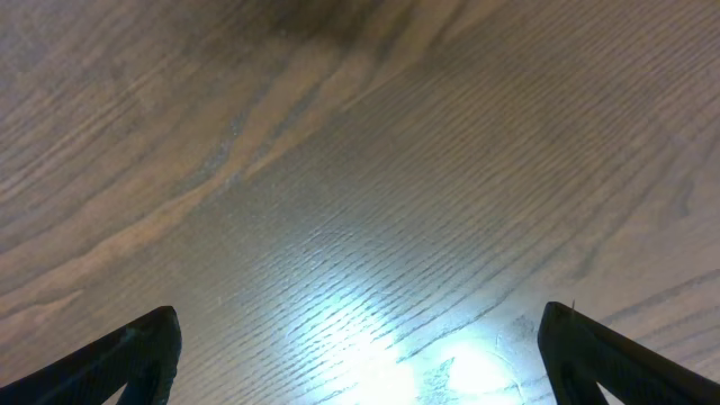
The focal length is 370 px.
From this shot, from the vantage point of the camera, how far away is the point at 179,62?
227mm

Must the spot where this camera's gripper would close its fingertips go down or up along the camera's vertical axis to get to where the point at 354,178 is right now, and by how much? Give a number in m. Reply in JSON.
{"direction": "up", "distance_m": 0.049}

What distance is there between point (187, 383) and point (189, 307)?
0.188 feet

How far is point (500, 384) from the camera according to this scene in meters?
0.255

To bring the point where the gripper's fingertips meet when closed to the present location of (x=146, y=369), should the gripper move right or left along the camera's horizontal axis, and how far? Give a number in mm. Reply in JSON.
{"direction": "left", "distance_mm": 47}

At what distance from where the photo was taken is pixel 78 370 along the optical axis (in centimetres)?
6.3

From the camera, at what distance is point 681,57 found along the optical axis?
0.729 feet

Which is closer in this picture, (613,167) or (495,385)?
(613,167)

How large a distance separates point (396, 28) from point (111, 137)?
19.4 cm

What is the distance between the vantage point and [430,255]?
0.242 metres

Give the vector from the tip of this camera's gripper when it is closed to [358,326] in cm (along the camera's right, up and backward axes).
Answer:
(0.1, -5.1, -15.5)

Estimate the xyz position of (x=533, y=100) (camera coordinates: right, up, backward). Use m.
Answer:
(0.111, 0.063, -0.227)

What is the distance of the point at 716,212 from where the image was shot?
235mm

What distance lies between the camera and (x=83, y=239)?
244 millimetres

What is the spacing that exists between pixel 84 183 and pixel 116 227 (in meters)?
0.035

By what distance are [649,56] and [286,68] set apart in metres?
0.224

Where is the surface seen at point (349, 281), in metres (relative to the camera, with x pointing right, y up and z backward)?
(-0.005, -0.054, -0.245)

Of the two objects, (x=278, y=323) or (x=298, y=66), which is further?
(x=278, y=323)

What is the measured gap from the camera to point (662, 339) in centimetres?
24.8

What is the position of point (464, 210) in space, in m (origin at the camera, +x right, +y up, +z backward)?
(0.070, -0.006, -0.238)

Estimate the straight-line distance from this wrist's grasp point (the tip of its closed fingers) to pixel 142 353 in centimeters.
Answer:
4.9

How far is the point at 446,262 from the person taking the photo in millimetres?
243

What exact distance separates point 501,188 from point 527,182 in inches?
0.67

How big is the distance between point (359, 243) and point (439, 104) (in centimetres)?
10.3
